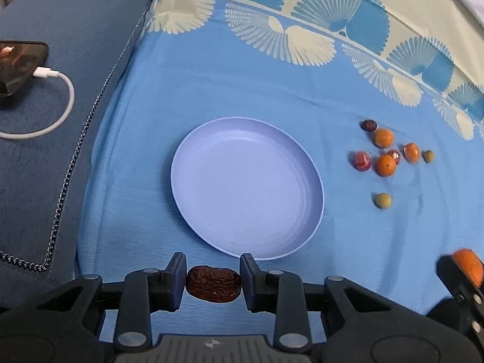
in the photo, does the lilac plate at (248, 188) have to go down or up to get to the dark wrinkled date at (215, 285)?
1: down
2: up

1: down

Is the lilac plate at (248, 188) over 39 centimeters across?
1: No
2: Yes

1: No

depth check: moving the dark wrinkled date to the orange at (383, 136), does it go closer to the camera or farther from it?
1: closer
2: farther

2: farther

Horizontally in the photo, is the path from the lilac plate at (248, 188) to the orange at (383, 136) to the right or to the left?
1: right
2: left

1: right

